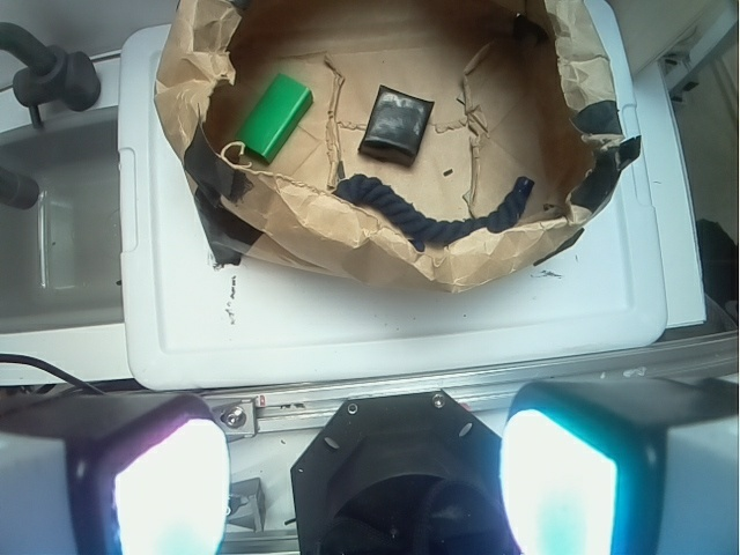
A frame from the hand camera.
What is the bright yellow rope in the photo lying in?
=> The rope is dark navy, not yellow; it lies in a brown paper container.
Taking depth into account, what's the distance between pixel (158,231) and pixel (149,257)?
=> 0.8 inches
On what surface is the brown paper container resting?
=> It is resting on a white plastic surface that resembles the lid of a storage bin.
Based on this photo, what's the distance between pixel (468,200) and the white lid at (406,318)?
=> 4.0 inches
Please tell me the depth of the white lid at (406,318) as seen from the camera.
=> 11.1 inches
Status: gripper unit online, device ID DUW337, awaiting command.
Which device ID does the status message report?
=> DUW337
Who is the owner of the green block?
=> The photo does not show who owns the green block.
